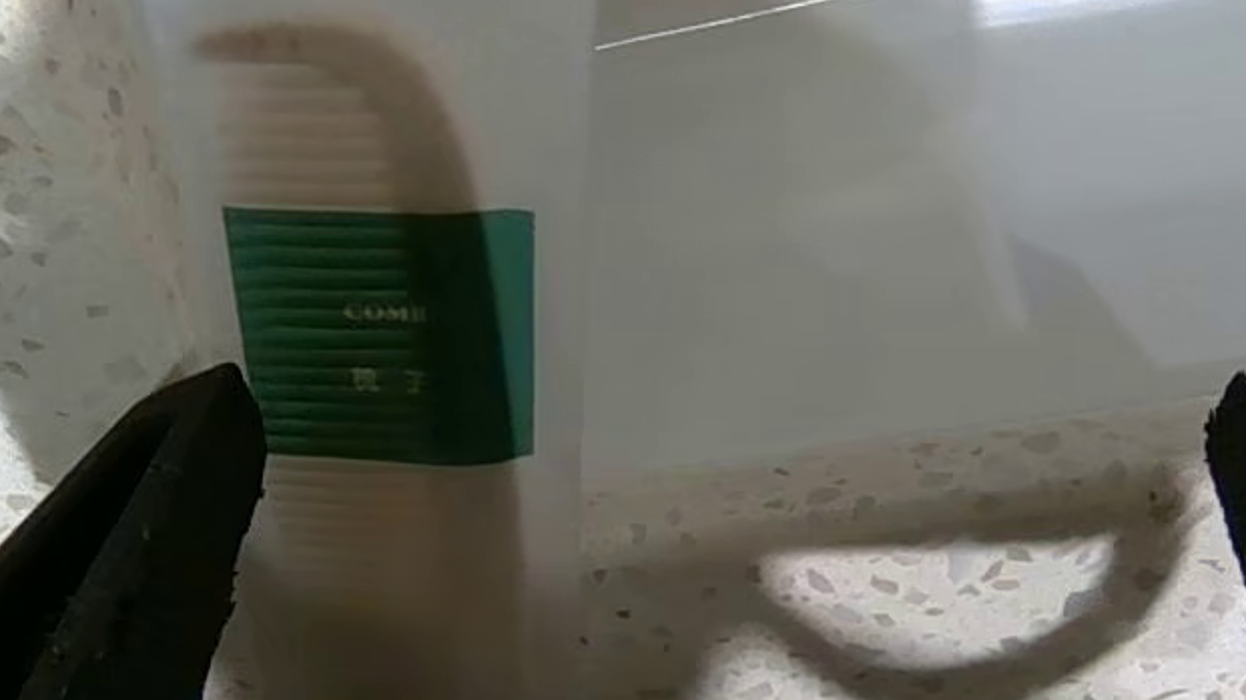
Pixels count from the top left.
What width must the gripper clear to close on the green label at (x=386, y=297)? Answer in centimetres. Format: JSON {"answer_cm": 3}
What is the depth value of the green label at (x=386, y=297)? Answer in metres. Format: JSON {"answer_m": 0.13}
